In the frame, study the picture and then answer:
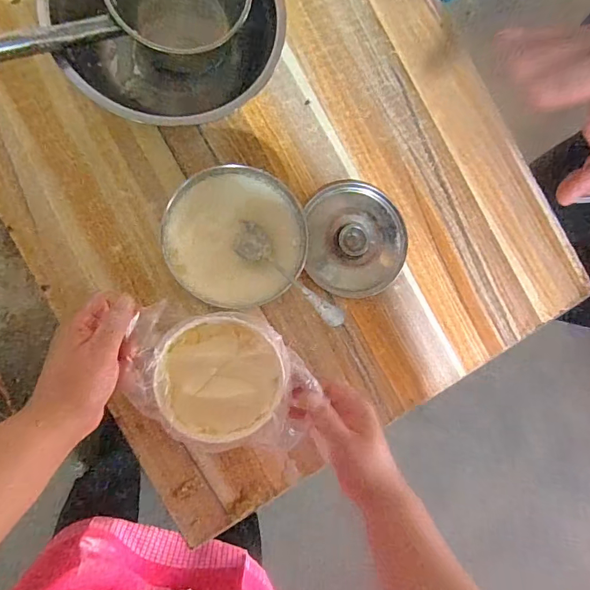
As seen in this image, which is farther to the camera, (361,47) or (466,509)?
(466,509)

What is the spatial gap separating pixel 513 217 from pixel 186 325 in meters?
0.43

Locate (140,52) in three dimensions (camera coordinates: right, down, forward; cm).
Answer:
(-17.3, -27.1, 47.3)

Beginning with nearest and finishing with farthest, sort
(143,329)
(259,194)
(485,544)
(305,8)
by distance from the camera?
(143,329) < (259,194) < (305,8) < (485,544)

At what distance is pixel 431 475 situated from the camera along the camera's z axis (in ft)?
4.06

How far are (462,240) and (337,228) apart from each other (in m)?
0.16

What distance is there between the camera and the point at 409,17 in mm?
539

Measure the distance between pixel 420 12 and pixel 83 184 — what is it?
46.7cm

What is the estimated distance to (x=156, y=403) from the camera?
37.6 centimetres

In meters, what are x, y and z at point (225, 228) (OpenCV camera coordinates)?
(-0.072, -0.069, 0.438)

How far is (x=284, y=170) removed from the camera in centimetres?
50.0

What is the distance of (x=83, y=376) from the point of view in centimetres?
33.4

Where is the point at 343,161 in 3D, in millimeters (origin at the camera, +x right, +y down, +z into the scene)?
(59, -162, 512)

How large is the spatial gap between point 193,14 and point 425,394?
1.668ft

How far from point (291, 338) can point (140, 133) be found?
0.942 feet

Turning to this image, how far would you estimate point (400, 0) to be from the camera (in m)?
0.54

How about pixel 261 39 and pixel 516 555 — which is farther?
pixel 516 555

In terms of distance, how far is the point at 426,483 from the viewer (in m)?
1.24

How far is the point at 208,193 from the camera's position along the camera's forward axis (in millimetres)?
427

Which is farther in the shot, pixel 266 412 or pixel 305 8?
pixel 305 8

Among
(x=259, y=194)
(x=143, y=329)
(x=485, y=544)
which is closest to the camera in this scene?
(x=143, y=329)

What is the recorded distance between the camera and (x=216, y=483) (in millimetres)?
466

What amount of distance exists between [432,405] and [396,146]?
0.94 m
